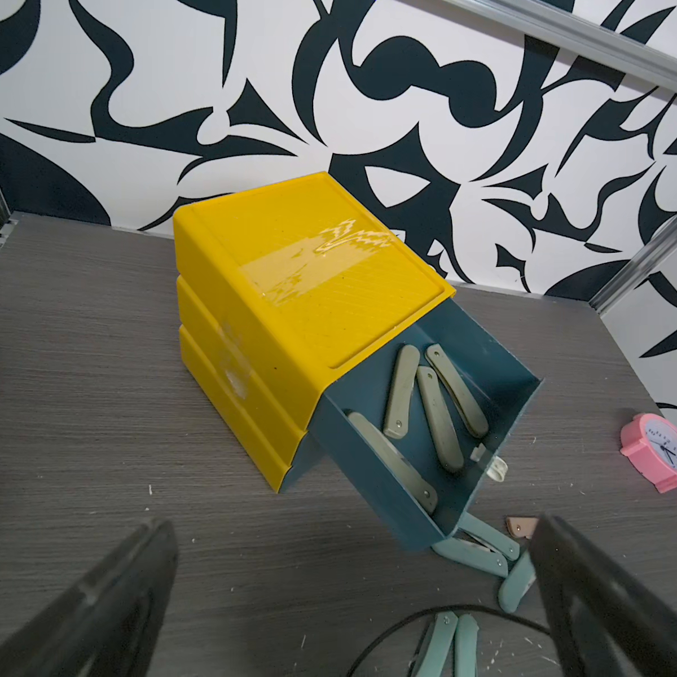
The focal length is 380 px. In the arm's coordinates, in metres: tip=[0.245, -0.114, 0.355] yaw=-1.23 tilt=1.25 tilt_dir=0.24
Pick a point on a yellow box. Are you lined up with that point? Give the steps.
Yellow box: pixel (306, 264)
Spot straight below the gripper: (234, 663)
Error right in the image ≈ -0.005 m, ignoring height (the point only appears right of the landing spot because of the viewpoint)
Error up in the image ≈ 0.236 m
Image right, in the arm's axes = (cos(yaw), sin(yaw)) = (cos(-1.23), sin(-1.23)) = (0.334, -0.942)
Image up, in the arm's axes = (-sin(yaw), cos(yaw)) = (0.942, 0.334)
Move = error right × image right + error up × image up = -0.005 × (0.334, -0.942) + 0.236 × (0.942, 0.334) = (0.221, 0.084) m
New position = tip + move = (0.245, -0.114) + (0.221, 0.084) = (0.466, -0.030) m
Distance to move = √(0.221² + 0.084²) = 0.236 m
Lined up (within 0.02 m)? 0.236 ≥ 0.02, so no
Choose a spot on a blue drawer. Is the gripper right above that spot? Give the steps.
Blue drawer: pixel (381, 492)
Spot straight below the gripper: (234, 663)
Error right in the image ≈ 0.073 m
Error up in the image ≈ 0.078 m
Image right, in the arm's axes = (cos(yaw), sin(yaw)) = (cos(-1.23), sin(-1.23)) = (0.334, -0.942)
Image up, in the arm's axes = (-sin(yaw), cos(yaw)) = (0.942, 0.334)
Move = error right × image right + error up × image up = 0.073 × (0.334, -0.942) + 0.078 × (0.942, 0.334) = (0.098, -0.043) m
New position = tip + move = (0.245, -0.114) + (0.098, -0.043) = (0.343, -0.157) m
Distance to move = √(0.098² + (-0.043)²) = 0.107 m
Lined up (within 0.02 m)? 0.107 ≥ 0.02, so no
